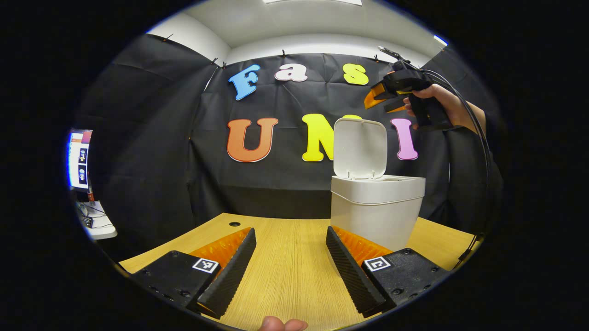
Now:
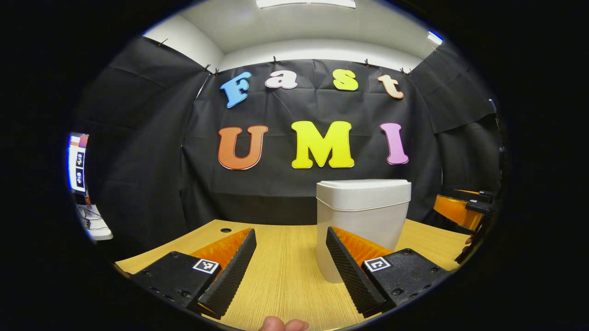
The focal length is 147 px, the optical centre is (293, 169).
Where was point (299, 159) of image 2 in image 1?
[310, 152]
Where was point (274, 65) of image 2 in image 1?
[284, 59]
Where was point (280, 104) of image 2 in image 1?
[290, 97]
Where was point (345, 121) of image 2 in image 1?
[356, 114]
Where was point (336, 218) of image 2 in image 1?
[354, 211]
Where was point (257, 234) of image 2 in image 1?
[264, 230]
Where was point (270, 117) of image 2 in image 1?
[280, 110]
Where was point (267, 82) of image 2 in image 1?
[276, 75]
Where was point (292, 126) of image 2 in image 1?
[303, 118]
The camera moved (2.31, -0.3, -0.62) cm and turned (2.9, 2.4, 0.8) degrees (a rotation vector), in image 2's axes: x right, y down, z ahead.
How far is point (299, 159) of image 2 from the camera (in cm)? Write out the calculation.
Match in image 1: (310, 152)
Lens distortion: small
Corrected for the turn = (310, 152) rotated by (-2.9, -2.4, -0.8) degrees = (304, 159)
Disparity in x = 304 − 299 = 5 px, too small to triangulate
Depth by eye ≈ 75.6 cm
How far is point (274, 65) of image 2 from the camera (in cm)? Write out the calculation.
Match in image 1: (284, 59)
Lens distortion: too large to triangulate
Depth by eye ≈ 83.5 cm
